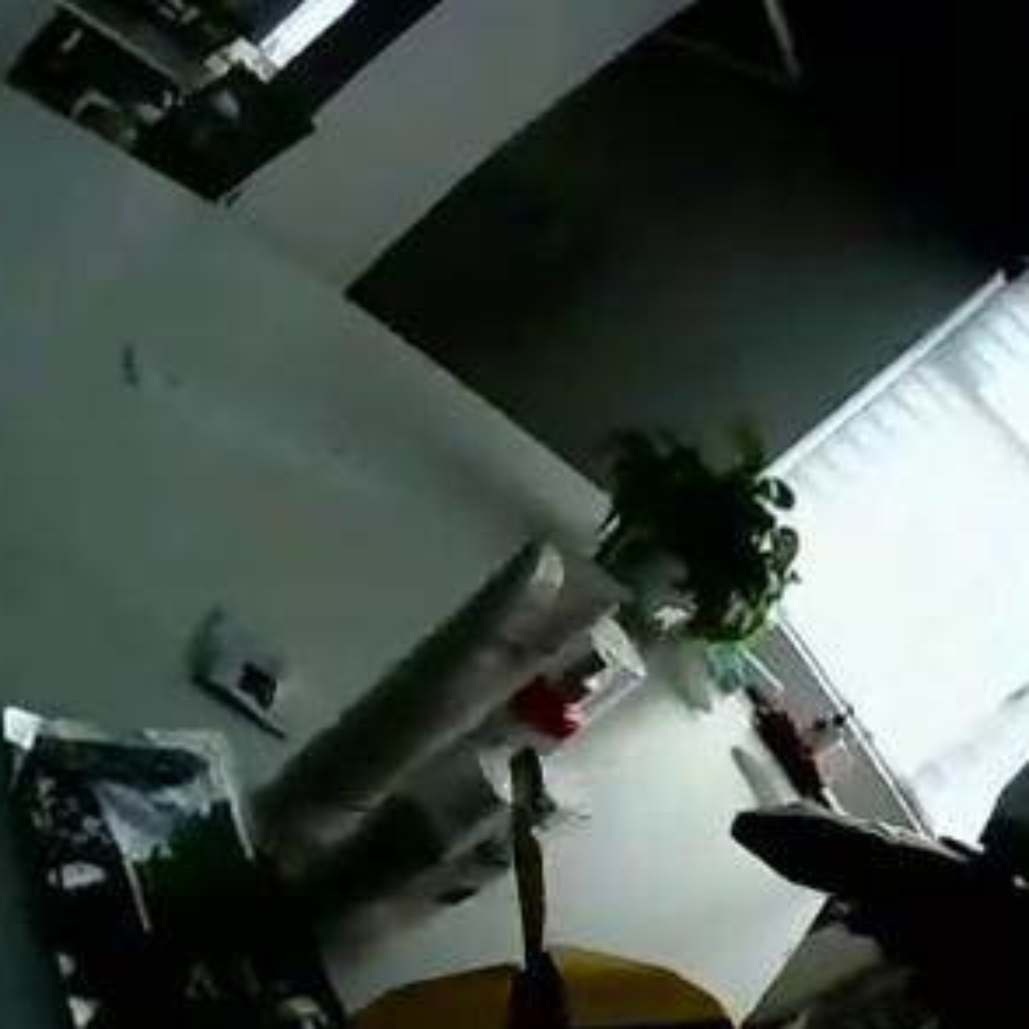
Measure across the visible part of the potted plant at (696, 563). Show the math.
Actual size ≈ 31.8 cm
Endpoints: (690, 445), (701, 637)
Size in pixels = √((701 − 690)² + (637 − 445)²) = 192 px
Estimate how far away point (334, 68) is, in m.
2.25
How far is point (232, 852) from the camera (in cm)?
28.1
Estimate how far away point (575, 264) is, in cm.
312.0
